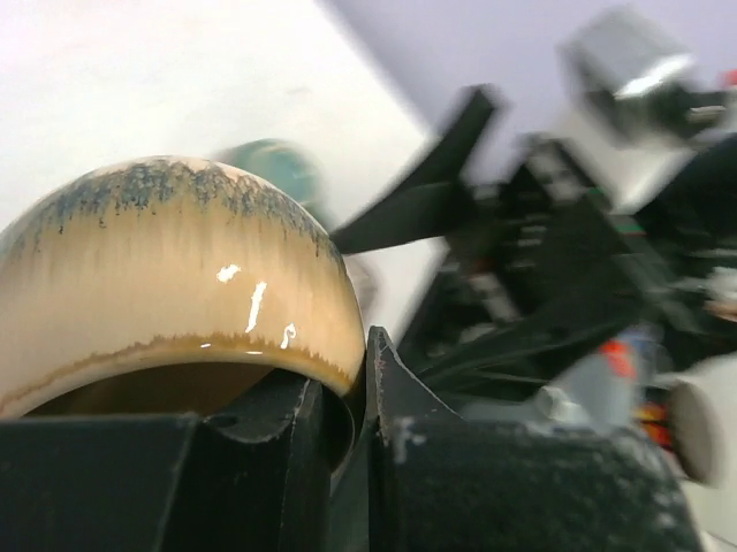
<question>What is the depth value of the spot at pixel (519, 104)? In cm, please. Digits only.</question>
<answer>73.4</answer>
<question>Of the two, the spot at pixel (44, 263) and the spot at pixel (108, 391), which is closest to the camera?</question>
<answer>spot at pixel (44, 263)</answer>
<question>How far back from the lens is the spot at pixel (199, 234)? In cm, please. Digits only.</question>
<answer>9.0</answer>
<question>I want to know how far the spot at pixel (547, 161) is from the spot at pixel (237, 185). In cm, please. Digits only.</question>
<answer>16.9</answer>
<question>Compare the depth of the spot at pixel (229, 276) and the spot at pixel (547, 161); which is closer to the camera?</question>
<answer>spot at pixel (229, 276)</answer>
